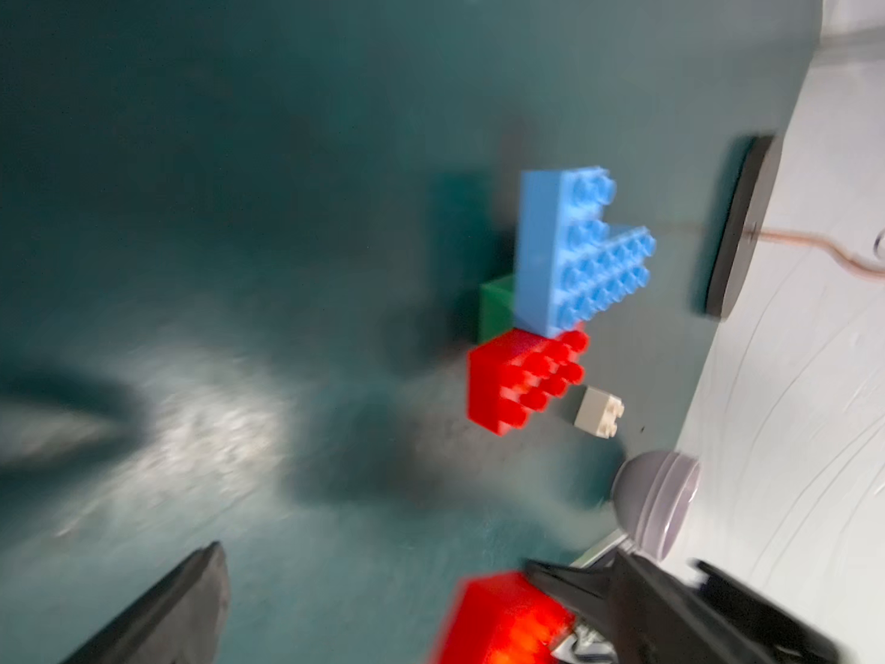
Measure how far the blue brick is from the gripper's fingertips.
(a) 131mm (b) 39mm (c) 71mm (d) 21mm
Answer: a
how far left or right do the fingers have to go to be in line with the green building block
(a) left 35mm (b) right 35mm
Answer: b
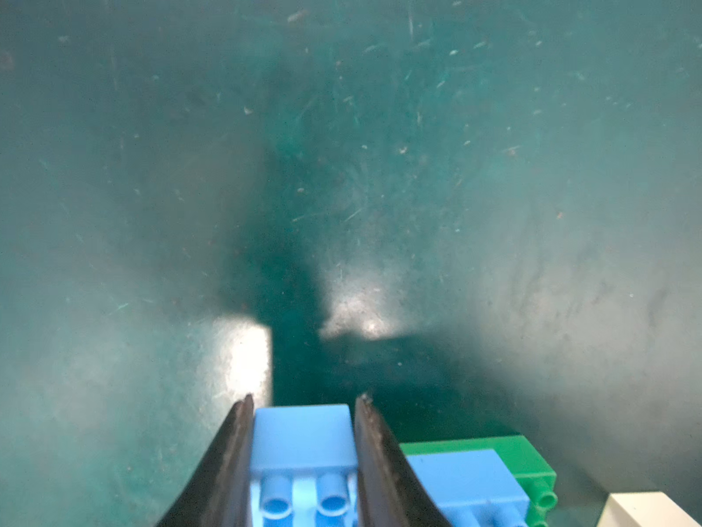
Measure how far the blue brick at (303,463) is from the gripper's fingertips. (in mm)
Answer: 15mm.
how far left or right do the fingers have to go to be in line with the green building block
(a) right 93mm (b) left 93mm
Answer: a
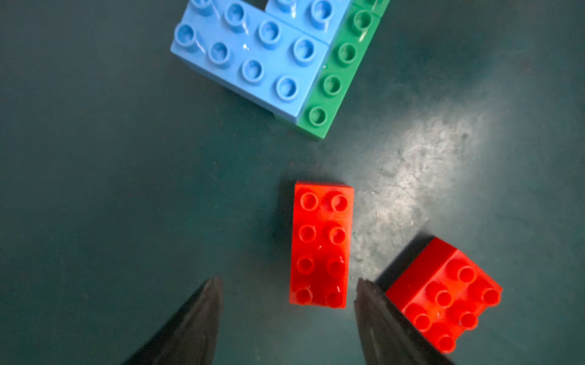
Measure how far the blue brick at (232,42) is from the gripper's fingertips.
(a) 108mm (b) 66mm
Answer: a
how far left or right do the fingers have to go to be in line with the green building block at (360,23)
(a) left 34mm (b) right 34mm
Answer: b
